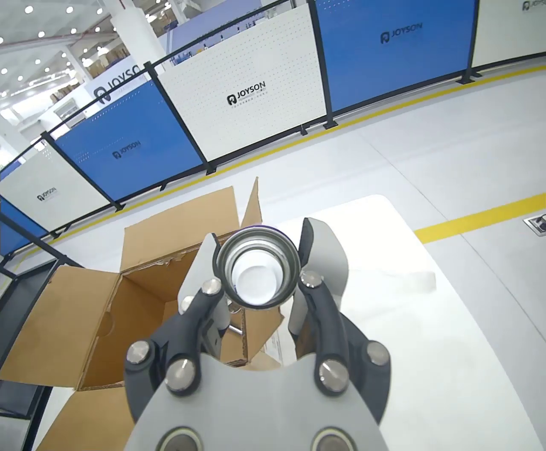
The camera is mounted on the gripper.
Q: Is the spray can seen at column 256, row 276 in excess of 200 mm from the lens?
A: No
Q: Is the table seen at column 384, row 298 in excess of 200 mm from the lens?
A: Yes
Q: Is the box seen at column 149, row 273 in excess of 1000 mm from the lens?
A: No
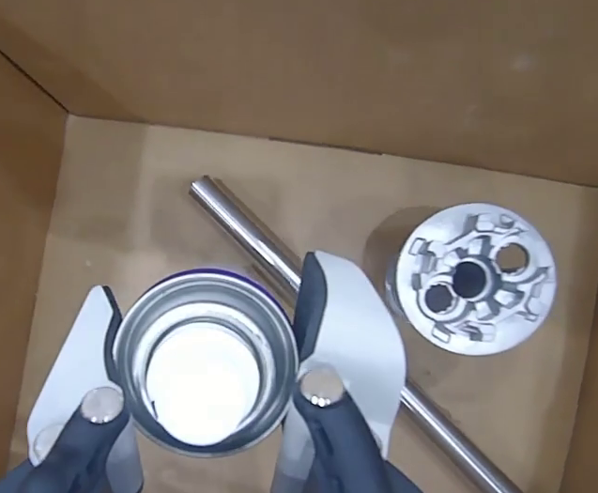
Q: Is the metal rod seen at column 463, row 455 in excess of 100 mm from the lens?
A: Yes
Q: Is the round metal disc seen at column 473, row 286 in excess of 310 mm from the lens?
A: No
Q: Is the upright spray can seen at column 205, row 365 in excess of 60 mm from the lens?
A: Yes
